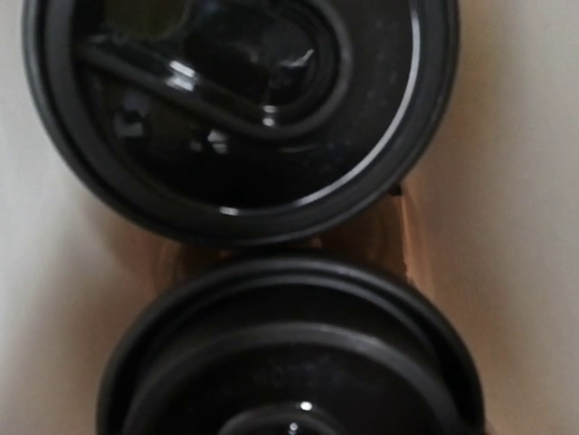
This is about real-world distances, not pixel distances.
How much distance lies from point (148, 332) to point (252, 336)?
25 millimetres

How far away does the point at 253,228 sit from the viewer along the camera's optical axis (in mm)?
105

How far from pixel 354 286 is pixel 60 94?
0.245ft

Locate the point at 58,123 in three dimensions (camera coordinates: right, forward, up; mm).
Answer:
(-49, 93, 20)

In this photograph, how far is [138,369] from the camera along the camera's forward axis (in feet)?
0.306

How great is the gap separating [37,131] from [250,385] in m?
0.139

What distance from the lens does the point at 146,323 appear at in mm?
92

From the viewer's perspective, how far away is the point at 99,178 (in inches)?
3.94

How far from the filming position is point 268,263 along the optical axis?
0.095m

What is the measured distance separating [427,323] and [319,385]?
3.0 cm

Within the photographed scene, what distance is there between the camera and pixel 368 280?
95 mm

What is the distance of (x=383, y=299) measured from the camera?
3.80 inches

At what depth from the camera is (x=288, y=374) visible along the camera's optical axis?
8.4cm

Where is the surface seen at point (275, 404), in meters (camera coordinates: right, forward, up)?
(-0.002, 0.086, -0.036)

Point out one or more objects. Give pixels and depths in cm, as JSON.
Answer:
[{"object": "takeout coffee", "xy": [289, 362], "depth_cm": 8.3}]
